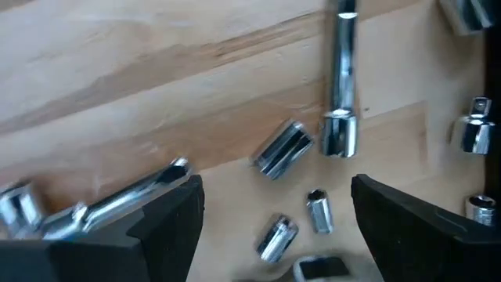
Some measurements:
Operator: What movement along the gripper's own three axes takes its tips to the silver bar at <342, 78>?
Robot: 2.7 cm right, then 4.3 cm up, then 1.7 cm forward.
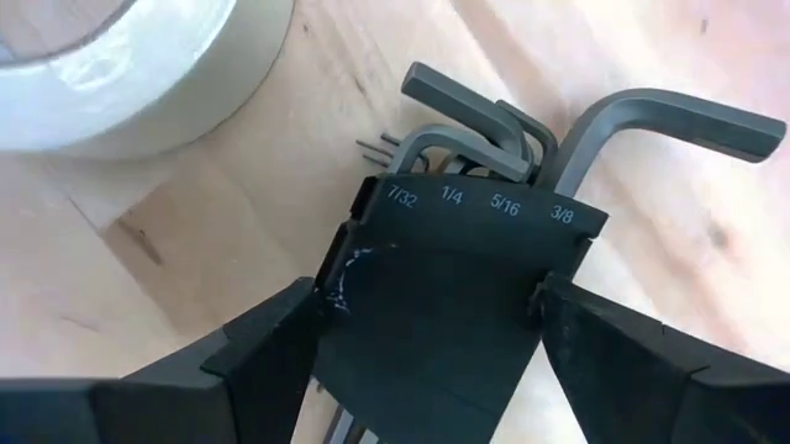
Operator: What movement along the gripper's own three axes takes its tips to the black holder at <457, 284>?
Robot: 0.4 cm right, then 0.9 cm up, then 1.1 cm back.
